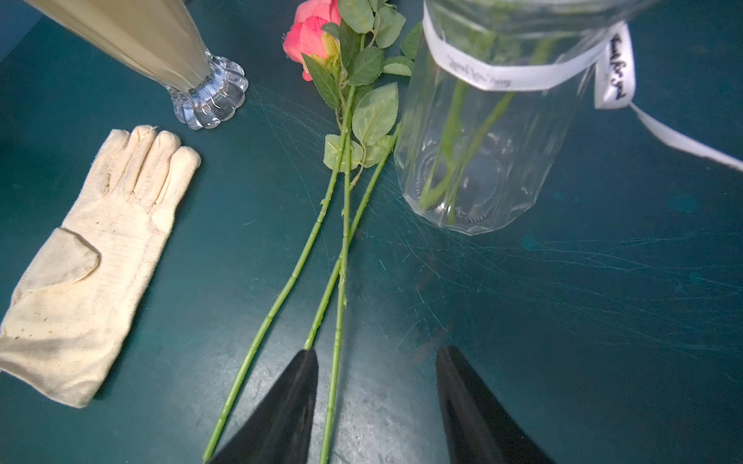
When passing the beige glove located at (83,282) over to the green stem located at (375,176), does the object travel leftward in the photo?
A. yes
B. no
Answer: B. no
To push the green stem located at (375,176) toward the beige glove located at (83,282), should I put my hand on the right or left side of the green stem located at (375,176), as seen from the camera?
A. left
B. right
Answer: B. right
